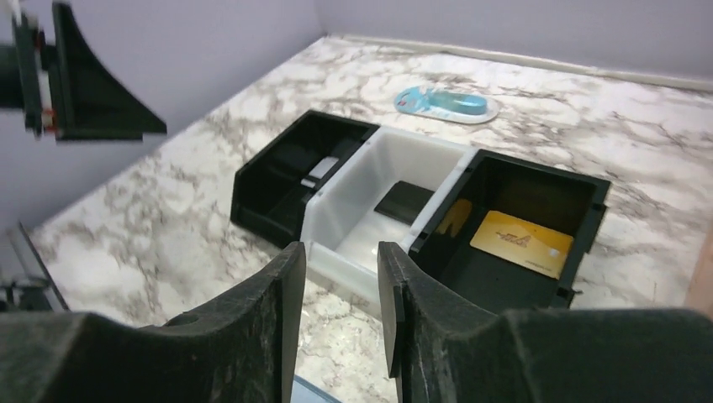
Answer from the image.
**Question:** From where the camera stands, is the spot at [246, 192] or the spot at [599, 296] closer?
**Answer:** The spot at [599, 296]

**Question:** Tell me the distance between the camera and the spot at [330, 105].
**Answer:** ~64.9 cm

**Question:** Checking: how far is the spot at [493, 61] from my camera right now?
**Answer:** ~63.7 cm

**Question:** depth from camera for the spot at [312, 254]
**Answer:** ~37.8 cm

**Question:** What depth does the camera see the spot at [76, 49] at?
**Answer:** ~28.9 cm

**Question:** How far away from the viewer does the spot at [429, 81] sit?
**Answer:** ~63.3 cm

